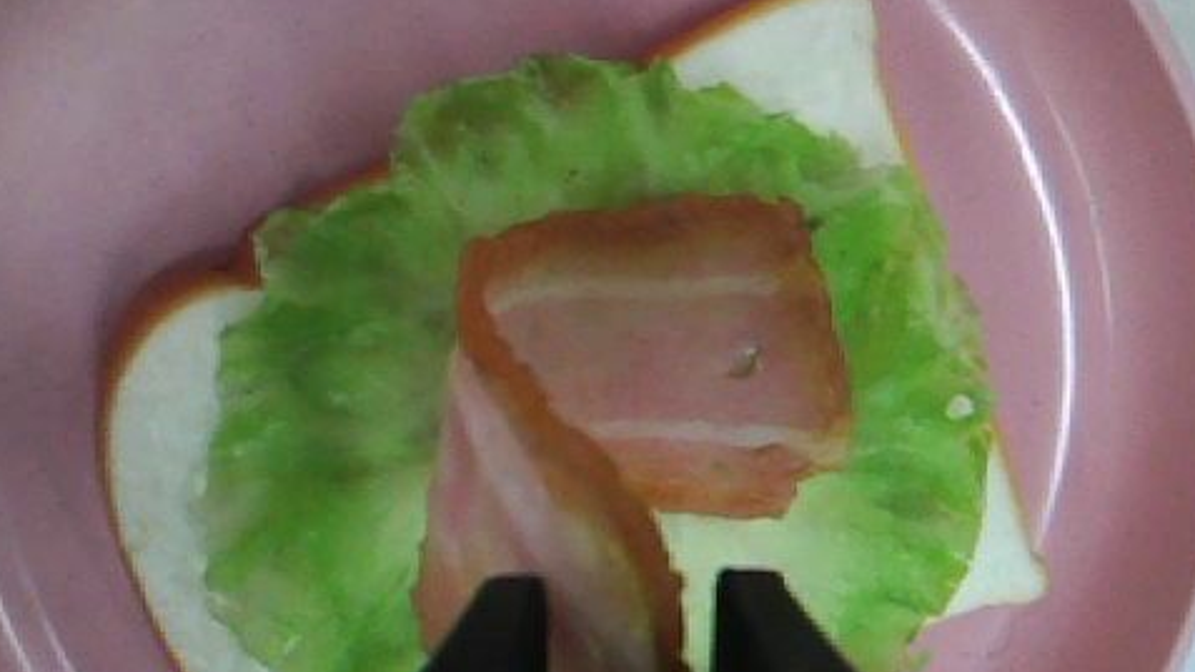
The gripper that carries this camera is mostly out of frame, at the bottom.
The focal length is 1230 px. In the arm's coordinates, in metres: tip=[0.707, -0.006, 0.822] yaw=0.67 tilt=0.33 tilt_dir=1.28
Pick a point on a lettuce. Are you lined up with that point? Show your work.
Lettuce: at (331, 377)
Where the gripper would land: (623, 661)
Offset right in the image ≈ -0.024 m
Offset up in the image ≈ 0.016 m
Image right, in the arm's axes = (cos(yaw), sin(yaw)) = (cos(0.67), sin(0.67)) = (0.784, 0.621)
Image up, in the arm's axes = (-sin(yaw), cos(yaw)) = (-0.621, 0.784)
Move = offset right × image right + offset up × image up = -0.024 × (0.784, 0.621) + 0.016 × (-0.621, 0.784) = (-0.029, -0.002) m
Goal = tip + move = (0.707, -0.006) + (-0.029, -0.002) = (0.678, -0.008) m
Length of the move = √((-0.029)² + (-0.002)²) = 0.029 m
Lined up (within 0.02 m)? 0.029 ≥ 0.02, so no
